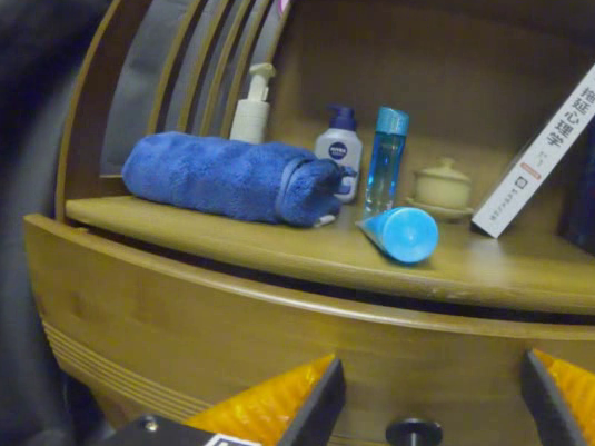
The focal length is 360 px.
How far does the camera sit from the rolled blue towel located at column 227, row 178?
About 253 mm.
Find the distance between the light blue bottle located at column 399, row 234 and the camera.
About 185 mm.
Say the depth of point column 280, row 301.
About 153 mm.
